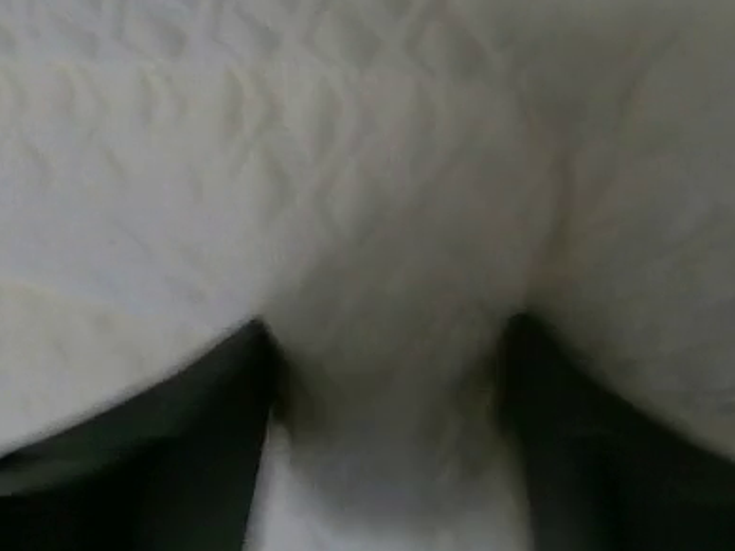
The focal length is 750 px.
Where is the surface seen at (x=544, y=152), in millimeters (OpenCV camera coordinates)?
(29, -20, 118)

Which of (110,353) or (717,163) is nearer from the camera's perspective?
(717,163)

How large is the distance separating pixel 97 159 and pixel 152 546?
0.264 ft

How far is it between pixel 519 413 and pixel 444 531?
0.118 feet

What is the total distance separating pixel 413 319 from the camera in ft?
0.428

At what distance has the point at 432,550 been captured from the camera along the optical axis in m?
0.145

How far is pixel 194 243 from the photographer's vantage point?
13.6cm

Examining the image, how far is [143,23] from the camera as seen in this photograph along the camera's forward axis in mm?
126

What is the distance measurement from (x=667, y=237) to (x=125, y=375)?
10.7 cm

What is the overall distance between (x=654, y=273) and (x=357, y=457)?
64mm

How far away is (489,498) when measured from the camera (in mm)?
140

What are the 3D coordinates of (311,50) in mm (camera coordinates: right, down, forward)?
(-9, -37, 121)

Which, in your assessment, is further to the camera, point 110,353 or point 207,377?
point 110,353

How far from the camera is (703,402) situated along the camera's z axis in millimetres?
122

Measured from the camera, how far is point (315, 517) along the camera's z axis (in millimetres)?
148

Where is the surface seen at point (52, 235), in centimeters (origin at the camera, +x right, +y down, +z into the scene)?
(-6.0, -0.8, 14.7)

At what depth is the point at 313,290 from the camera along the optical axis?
0.132 metres

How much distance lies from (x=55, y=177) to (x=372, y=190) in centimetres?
6.1

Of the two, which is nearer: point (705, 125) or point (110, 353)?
point (705, 125)

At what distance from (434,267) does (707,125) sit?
4.9 centimetres

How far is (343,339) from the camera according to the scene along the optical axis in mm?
134
